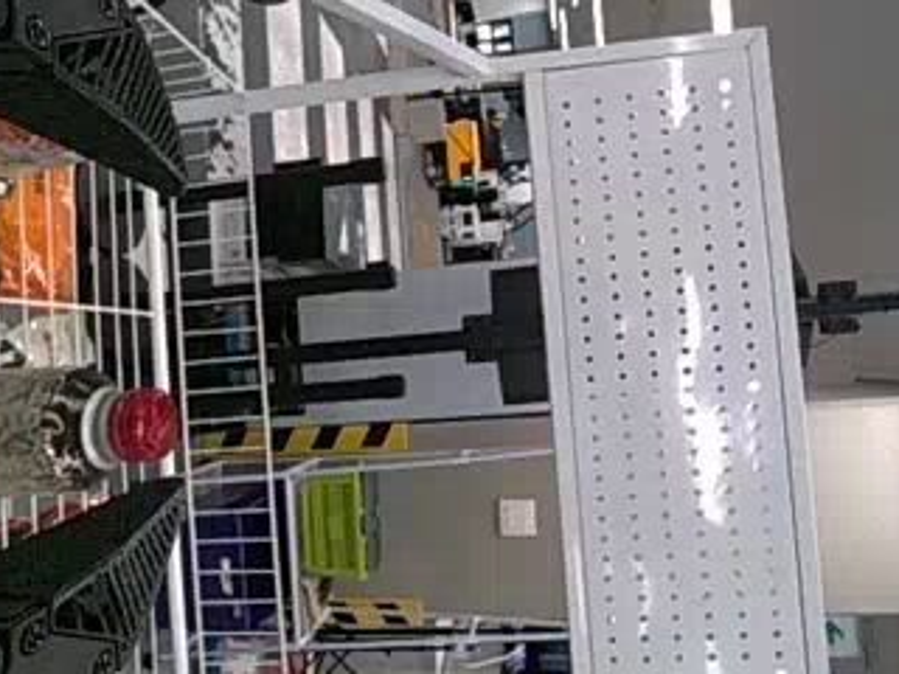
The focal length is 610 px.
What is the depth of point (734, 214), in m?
0.476
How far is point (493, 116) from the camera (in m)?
8.607
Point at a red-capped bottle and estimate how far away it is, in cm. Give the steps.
Location: (29, 431)
Opposite edges: (46, 372), (50, 493)
Apparent size = sqrt((50 - 46)^2 + (493 - 372)^2) = 121 px
Physical size ≈ 6.0 cm
Distance = focal length * physical size / apparent size = 610 * 6.0 / 121 = 30.2 cm
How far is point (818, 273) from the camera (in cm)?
235.8
